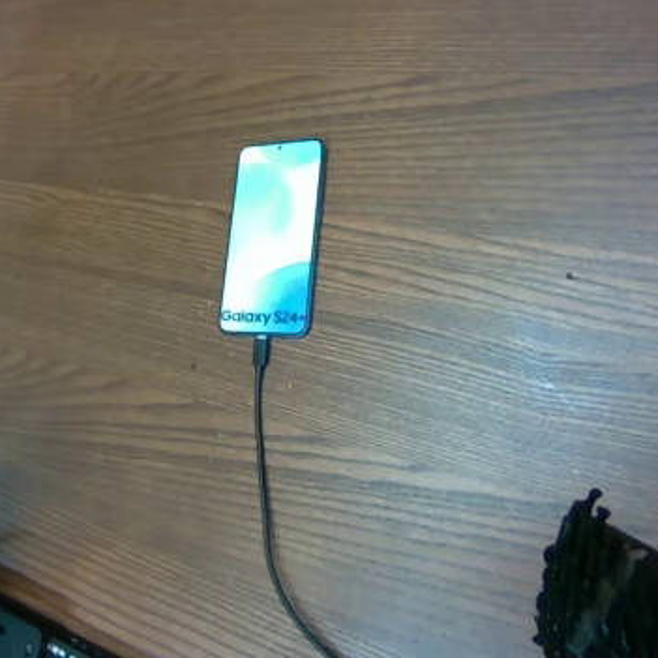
The phone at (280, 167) lies ahead of the gripper tips, along the gripper axis, by 42.4 cm.
The TCP must translate sideways to align with the phone, by 1.3 cm right.
